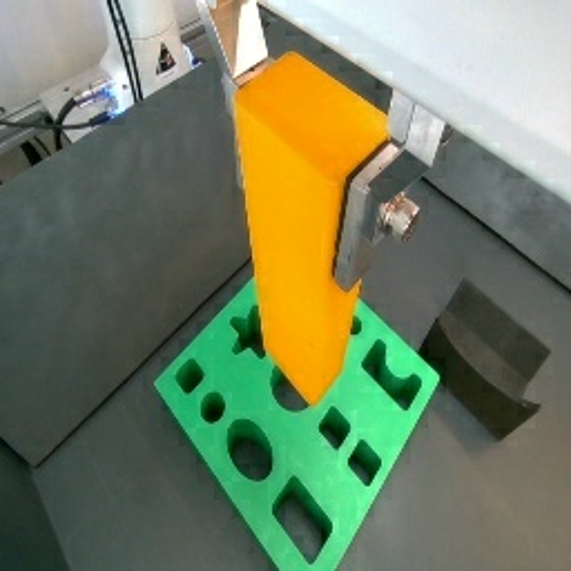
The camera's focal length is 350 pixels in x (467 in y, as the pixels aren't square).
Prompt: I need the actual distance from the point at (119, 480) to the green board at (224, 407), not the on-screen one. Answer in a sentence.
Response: The 3D distance between the point at (119, 480) and the green board at (224, 407) comes to 12.9 centimetres.

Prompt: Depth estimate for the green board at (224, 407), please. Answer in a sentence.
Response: The scene depth at the green board at (224, 407) is 38.7 centimetres.

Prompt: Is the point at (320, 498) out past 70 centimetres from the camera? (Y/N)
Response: N.

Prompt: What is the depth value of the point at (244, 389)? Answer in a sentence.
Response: In camera coordinates, the point at (244, 389) has a depth of 37.6 centimetres.

